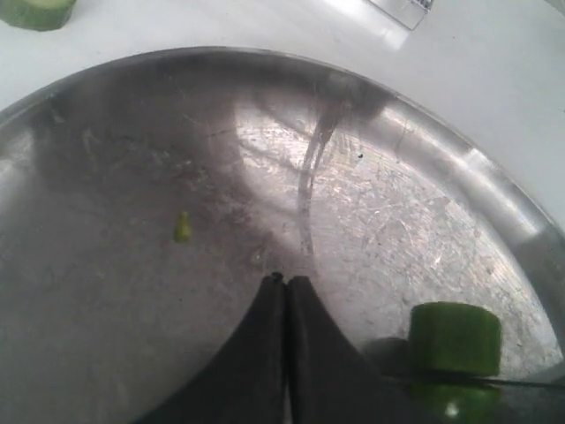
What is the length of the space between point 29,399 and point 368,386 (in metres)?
0.082

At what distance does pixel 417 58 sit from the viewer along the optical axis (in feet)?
0.901

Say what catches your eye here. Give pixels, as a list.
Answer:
- vegetable (454, 337)

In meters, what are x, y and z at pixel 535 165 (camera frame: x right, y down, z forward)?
(0.152, -0.016, 0.263)

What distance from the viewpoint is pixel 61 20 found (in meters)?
0.162

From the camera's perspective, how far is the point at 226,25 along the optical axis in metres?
0.207

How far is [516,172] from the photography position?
0.815ft

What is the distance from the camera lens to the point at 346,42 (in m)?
0.247

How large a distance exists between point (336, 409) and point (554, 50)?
444 millimetres

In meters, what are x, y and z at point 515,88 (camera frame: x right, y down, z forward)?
(0.167, -0.074, 0.313)

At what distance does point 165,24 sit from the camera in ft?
0.620

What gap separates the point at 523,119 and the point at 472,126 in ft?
0.198

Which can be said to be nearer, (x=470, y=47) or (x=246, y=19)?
(x=246, y=19)

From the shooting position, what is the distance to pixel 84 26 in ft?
0.552

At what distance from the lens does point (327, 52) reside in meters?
0.233

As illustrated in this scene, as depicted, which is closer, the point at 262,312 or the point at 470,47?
the point at 262,312

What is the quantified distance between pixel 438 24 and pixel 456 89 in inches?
2.95

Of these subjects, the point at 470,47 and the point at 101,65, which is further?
the point at 470,47
